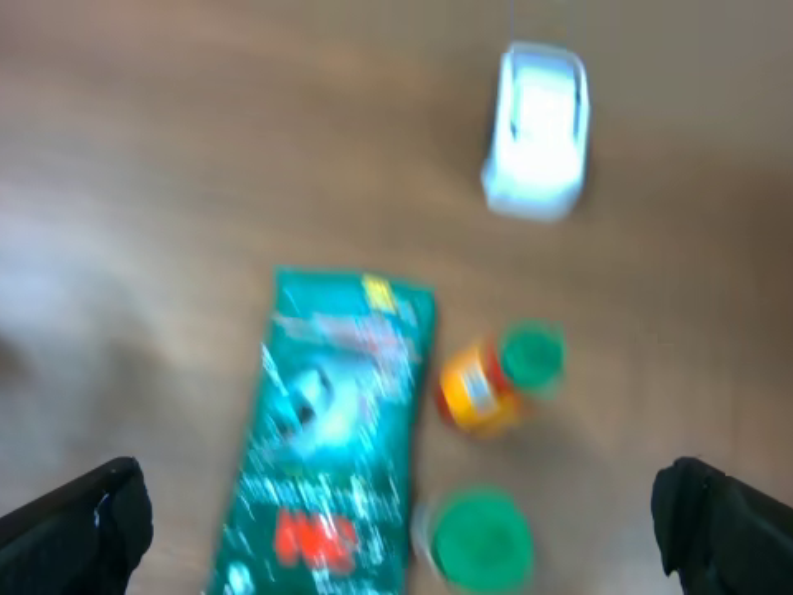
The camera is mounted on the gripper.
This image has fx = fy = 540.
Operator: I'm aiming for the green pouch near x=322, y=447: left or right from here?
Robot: left
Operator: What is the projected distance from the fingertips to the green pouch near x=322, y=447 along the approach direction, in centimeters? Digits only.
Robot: 24.9
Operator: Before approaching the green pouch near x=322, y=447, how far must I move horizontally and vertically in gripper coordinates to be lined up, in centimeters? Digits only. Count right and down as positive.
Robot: (-6.7, 21.1)
